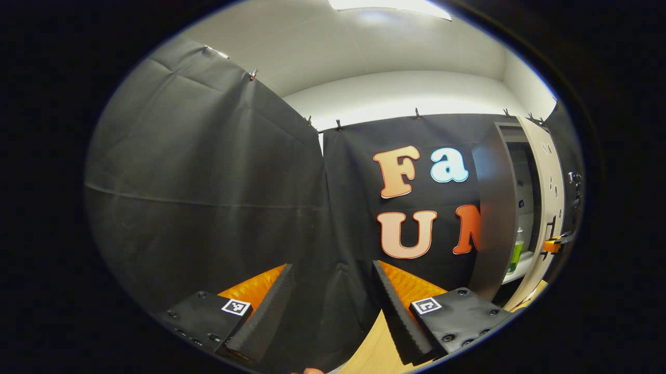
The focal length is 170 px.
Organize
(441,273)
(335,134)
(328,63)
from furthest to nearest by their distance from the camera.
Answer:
1. (328,63)
2. (335,134)
3. (441,273)

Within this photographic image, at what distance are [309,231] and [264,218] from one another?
0.949ft

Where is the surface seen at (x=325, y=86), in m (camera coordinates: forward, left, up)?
(1.779, 0.097, 1.481)

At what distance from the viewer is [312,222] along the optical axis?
2.561 ft

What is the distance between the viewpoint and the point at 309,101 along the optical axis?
1.81 metres

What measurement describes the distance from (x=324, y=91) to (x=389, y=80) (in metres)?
0.81

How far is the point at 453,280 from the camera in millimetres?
592

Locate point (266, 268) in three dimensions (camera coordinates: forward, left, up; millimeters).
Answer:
(442, 211, -296)

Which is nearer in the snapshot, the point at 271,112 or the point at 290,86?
the point at 271,112

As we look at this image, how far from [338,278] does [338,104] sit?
1.77 m

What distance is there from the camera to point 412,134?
0.90 metres

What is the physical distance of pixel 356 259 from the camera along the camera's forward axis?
35.19 inches

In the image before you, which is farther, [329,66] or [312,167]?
[329,66]

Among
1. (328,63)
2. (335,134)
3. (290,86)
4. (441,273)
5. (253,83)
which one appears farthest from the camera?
(290,86)

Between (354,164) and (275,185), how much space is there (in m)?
0.59

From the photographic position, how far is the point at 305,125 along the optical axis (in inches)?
36.61

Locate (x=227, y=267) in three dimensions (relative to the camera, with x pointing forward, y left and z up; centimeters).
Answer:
(31.5, 26.8, -23.3)

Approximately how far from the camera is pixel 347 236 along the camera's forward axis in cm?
93.2

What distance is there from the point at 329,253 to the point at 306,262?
0.748 feet

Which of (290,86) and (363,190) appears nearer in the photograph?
(363,190)

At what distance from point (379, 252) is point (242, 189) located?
0.81 metres

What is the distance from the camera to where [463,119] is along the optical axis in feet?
2.49

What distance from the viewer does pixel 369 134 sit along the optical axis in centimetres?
102.8
